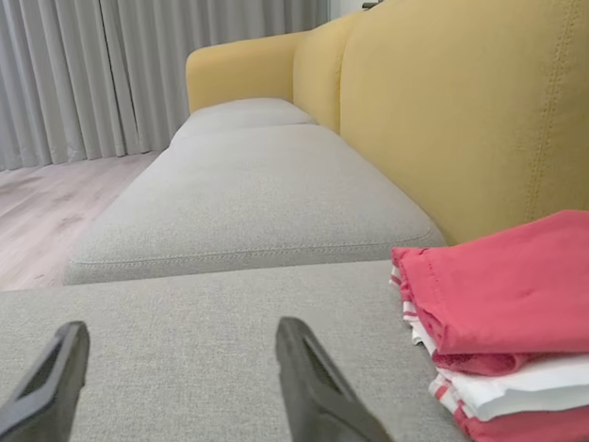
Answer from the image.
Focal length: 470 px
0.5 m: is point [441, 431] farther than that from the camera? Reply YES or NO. NO.
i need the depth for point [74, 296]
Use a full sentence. The distance between the lens and point [74, 296] is 40.3 cm.
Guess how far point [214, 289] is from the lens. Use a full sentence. Point [214, 289] sits 40.6 cm from the camera.
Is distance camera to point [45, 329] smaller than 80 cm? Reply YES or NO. YES.
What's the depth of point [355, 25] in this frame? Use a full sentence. Measured from the camera, point [355, 25] is 157.5 cm away.
